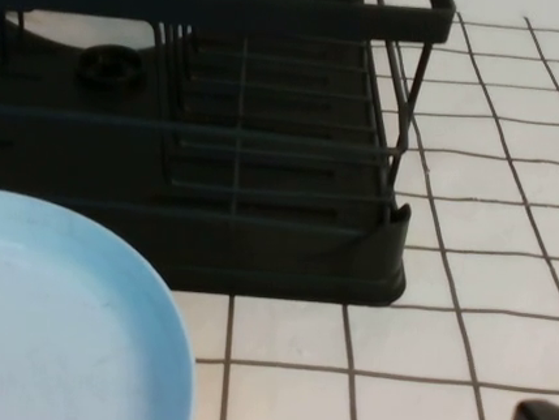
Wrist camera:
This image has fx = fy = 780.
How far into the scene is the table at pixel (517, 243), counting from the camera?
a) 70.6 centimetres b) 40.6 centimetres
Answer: b) 40.6 centimetres
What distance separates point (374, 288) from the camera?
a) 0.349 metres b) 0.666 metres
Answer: a) 0.349 metres
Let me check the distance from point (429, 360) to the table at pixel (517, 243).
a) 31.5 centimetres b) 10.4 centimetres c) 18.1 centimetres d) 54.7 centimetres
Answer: b) 10.4 centimetres
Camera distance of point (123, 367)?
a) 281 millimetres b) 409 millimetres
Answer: a) 281 millimetres
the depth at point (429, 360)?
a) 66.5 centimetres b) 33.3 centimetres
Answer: b) 33.3 centimetres
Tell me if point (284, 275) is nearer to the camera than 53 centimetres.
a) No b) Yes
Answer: b) Yes
